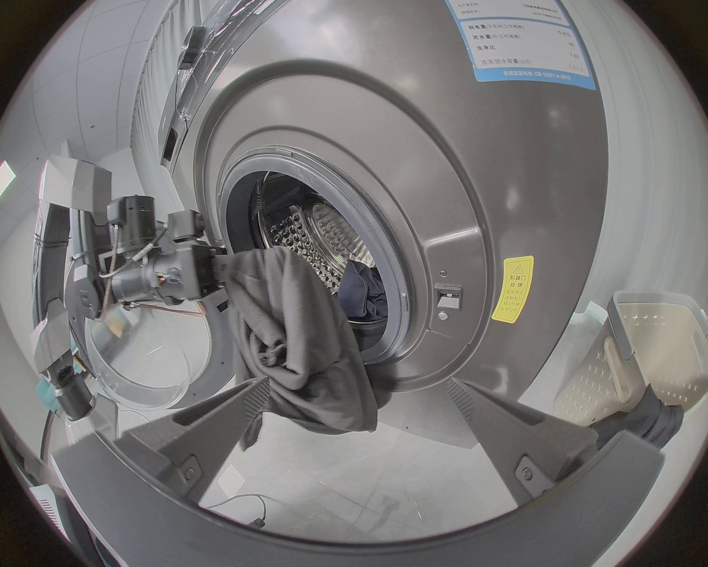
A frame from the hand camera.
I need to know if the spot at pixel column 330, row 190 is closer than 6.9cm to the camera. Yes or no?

no

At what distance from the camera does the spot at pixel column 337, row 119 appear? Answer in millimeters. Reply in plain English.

The spot at pixel column 337, row 119 has a depth from the camera of 104mm.

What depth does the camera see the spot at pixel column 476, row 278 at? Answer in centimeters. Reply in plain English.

The distance from the camera to the spot at pixel column 476, row 278 is 12.0cm.

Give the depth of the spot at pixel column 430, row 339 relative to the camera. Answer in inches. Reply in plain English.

The distance between the lens and the spot at pixel column 430, row 339 is 7.2in.

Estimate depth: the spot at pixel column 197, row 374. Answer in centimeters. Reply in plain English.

The spot at pixel column 197, row 374 has a depth from the camera of 31.4cm.

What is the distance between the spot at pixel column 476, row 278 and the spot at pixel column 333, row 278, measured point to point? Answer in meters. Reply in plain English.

The 3D distance between the spot at pixel column 476, row 278 and the spot at pixel column 333, row 278 comes to 0.473m.

